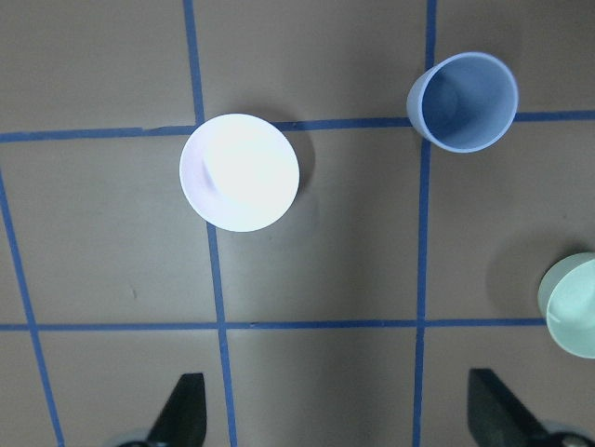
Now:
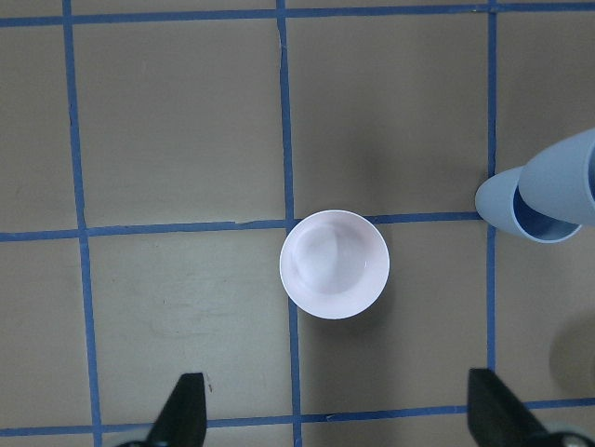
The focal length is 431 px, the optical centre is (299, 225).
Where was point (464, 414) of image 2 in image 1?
[392, 329]
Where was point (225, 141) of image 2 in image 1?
[123, 33]
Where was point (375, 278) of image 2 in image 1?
[285, 188]
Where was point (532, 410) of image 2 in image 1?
[460, 327]
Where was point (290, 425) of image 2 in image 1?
[215, 331]
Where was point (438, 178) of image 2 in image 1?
[367, 76]
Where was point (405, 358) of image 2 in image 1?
[328, 272]
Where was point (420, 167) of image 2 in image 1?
[346, 63]
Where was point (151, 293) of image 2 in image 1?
[65, 201]
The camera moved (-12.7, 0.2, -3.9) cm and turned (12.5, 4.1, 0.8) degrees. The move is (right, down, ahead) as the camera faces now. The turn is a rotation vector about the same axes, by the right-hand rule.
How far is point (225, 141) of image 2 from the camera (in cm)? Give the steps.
In image 1: (123, 33)
Lens distortion: small
Without the rotation = (123, 33) rotated by (-12.5, -4.1, -0.8) degrees = (98, 136)
Shift in x = 98 − 225 = -127 px
Pixels from centre = 98 − 299 = -201 px
Depth = (focal length × move right − pixels from centre × move ahead) / shift = (431 × (-12.7) − (-201) × (-3.9)) / (-127) = (-5473.7 − 783.9) / (-127) = -6257.6 / (-127) = 49.3 cm
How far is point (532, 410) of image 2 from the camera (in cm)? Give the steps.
In image 1: (460, 327)
Lens distortion: small
Without the rotation = (460, 327) rotated by (-12.5, -4.1, -0.8) degrees = (439, 427)
Shift in x = 439 − 532 = -93 px
Pixels from centre = 439 − 299 = 140 px
Depth = (focal length × move right − pixels from centre × move ahead) / shift = (431 × (-12.7) − 140 × (-3.9)) / (-93) = (-5473.7 − (-546)) / (-93) = -4927.7 / (-93) = 53.0 cm
